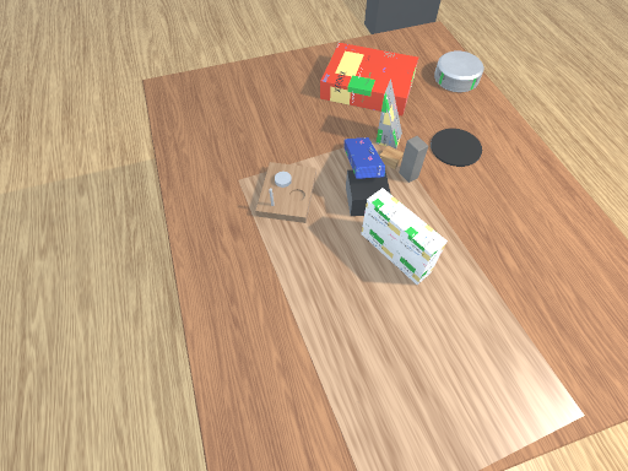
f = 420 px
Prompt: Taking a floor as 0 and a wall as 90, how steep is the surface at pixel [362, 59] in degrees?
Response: 0°

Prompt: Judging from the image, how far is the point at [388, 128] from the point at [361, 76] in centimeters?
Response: 13.7cm

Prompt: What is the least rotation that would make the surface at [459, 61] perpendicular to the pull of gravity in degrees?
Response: 0°

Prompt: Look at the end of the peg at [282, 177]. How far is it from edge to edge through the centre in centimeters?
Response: 2.6cm

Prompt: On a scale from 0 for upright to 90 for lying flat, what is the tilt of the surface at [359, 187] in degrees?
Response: 90°

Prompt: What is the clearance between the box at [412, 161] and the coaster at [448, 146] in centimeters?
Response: 5.6cm

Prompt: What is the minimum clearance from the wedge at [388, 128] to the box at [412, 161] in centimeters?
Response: 4.5cm

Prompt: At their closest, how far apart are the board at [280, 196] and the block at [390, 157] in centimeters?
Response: 10.7cm

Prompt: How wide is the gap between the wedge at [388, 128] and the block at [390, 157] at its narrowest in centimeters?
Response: 1.2cm

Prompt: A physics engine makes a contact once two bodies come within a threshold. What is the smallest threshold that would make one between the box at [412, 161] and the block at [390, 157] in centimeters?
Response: 0.9cm

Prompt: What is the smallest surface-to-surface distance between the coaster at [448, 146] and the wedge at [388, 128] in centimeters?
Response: 5.2cm

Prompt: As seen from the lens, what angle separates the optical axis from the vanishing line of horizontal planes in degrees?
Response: 58°

